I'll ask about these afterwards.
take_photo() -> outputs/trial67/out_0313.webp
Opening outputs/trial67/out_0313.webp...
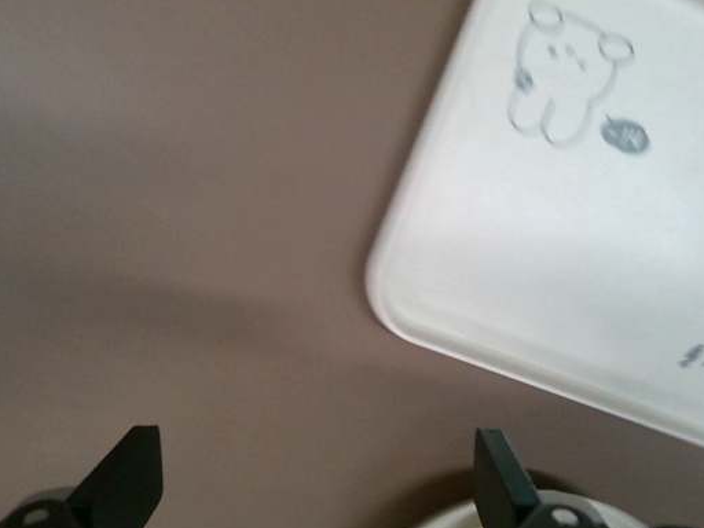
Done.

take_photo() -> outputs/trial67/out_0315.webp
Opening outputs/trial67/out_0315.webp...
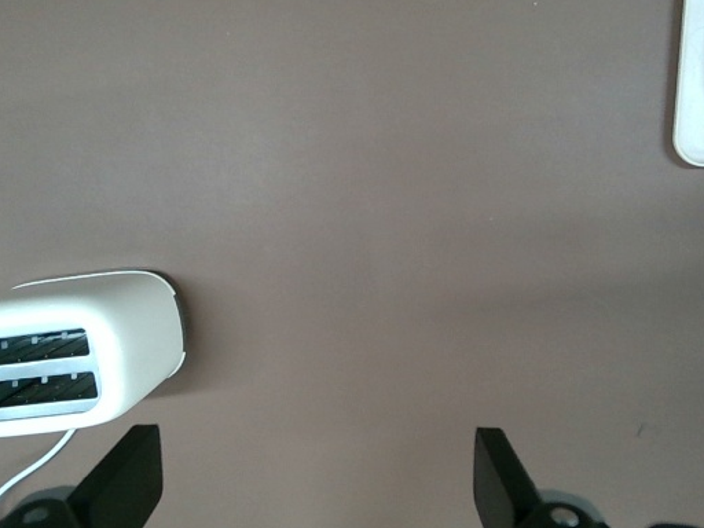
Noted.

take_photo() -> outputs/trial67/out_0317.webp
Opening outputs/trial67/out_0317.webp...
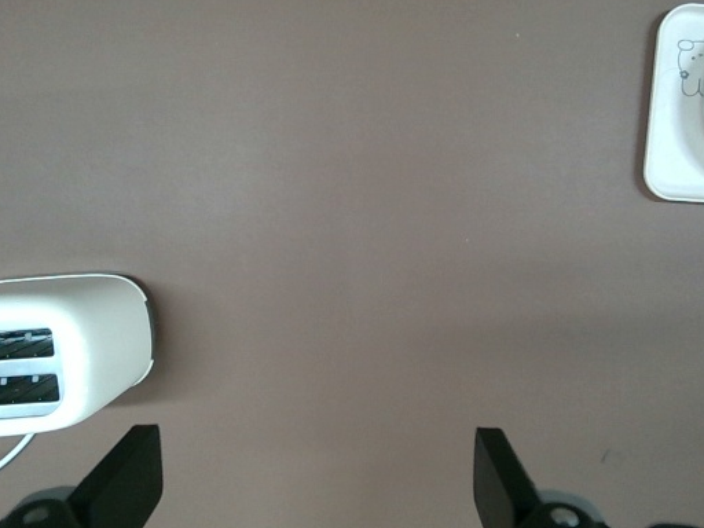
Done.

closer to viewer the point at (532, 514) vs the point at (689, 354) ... The point at (532, 514)
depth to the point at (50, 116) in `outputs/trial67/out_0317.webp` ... 23.8 inches
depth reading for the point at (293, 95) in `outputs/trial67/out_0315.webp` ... 23.7 inches
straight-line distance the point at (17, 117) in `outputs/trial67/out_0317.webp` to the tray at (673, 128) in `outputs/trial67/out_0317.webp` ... 29.8 inches
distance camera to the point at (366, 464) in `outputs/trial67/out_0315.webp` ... 25.9 inches
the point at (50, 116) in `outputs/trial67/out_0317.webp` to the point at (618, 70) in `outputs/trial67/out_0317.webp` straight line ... 25.8 inches
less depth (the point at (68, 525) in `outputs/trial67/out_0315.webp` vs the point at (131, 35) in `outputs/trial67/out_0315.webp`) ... The point at (68, 525) in `outputs/trial67/out_0315.webp`
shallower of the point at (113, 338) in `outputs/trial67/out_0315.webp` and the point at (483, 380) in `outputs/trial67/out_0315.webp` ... The point at (113, 338) in `outputs/trial67/out_0315.webp`
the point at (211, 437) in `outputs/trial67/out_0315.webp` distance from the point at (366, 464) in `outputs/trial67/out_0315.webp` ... 7.7 inches
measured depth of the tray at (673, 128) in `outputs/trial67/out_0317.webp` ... 24.0 inches
